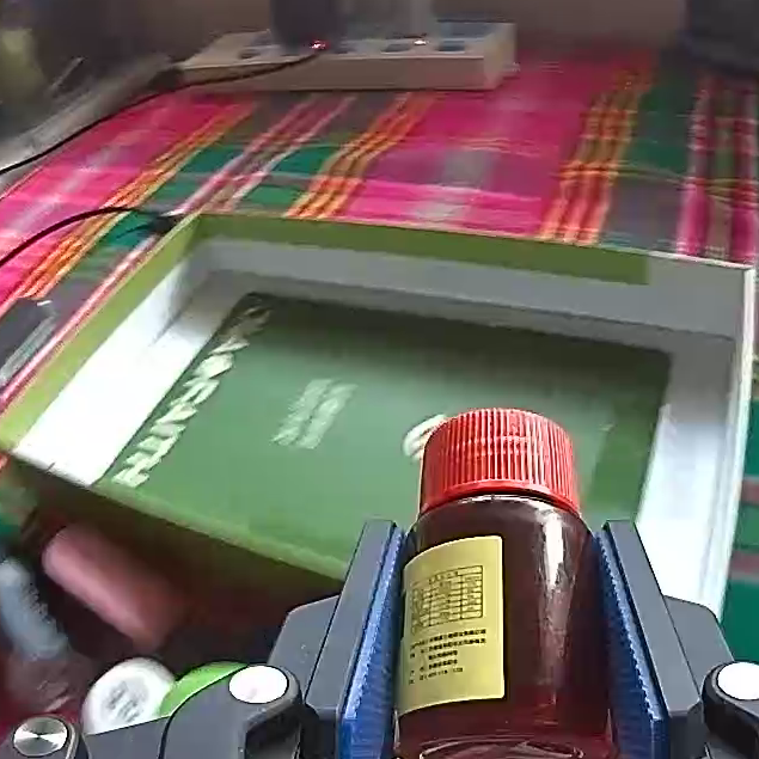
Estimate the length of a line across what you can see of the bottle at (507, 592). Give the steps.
Real size ~ 2.8 cm
Edges: (403, 592), (599, 592)
Size in the image = 599 - 403 = 196 px
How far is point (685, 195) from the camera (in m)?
0.357
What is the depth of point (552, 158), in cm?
39.0
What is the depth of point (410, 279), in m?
0.298
